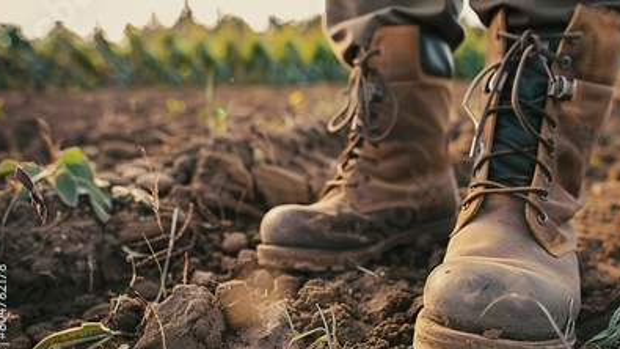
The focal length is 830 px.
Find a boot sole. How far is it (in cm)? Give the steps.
Pixel: (347, 253)
Endpoints: (258, 263), (452, 228)
Apparent span = sqrt((452 - 258)**2 + (263 - 228)**2) = 197 px
True span ~ 19.6 cm
Depth = focal length * true span / apparent span = 830 * 19.6 / 197 = 82.6 cm
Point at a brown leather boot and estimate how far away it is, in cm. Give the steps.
Pixel: (377, 164)
Endpoints: (324, 268), (440, 38)
Apparent span = sqrt((440 - 324)**2 + (268 - 38)**2) = 258 px
True span ~ 26.2 cm
Depth = focal length * true span / apparent span = 830 * 26.2 / 258 = 84.3 cm
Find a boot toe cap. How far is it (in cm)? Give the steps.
Pixel: (498, 299)
Endpoints: (424, 291), (578, 308)
Apparent span = sqrt((578 - 424)**2 + (308 - 291)**2) = 155 px
True span ~ 11.8 cm
Depth = focal length * true span / apparent span = 830 * 11.8 / 155 = 63.2 cm
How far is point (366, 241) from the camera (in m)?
0.84
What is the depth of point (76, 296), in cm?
80.1
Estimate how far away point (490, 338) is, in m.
0.61
